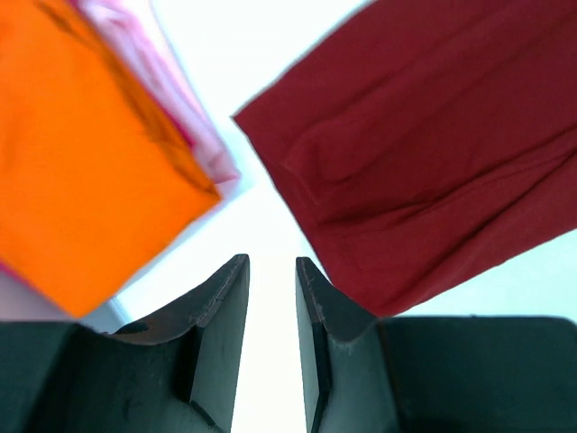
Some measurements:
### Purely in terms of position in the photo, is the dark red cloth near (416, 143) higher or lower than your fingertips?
In the photo, the dark red cloth near (416, 143) appears higher than the fingertips.

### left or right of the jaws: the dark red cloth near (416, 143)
For the dark red cloth, it's right.

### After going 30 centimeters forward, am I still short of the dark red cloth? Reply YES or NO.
NO

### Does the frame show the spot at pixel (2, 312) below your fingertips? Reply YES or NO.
YES.

